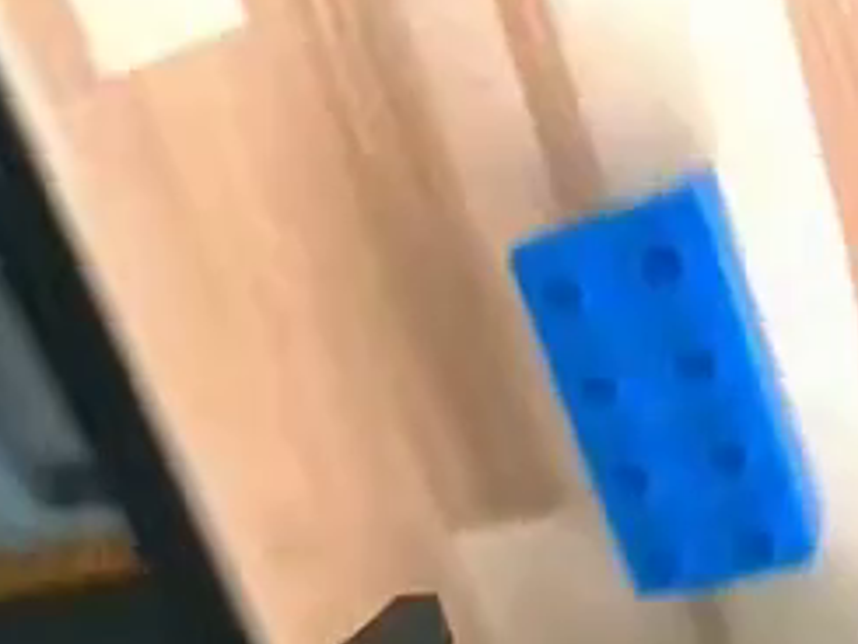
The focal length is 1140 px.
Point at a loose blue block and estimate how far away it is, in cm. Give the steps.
Location: (670, 421)
Edges: (608, 207), (733, 582)
Size in the image = sqrt((733 - 608)^2 + (582 - 207)^2) = 395 px
True size: about 6.6 cm
Depth = focal length * true size / size in the image = 1140 * 6.6 / 395 = 19.0 cm
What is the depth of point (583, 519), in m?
0.215
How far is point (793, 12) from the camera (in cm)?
17.0
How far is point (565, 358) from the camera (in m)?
0.187
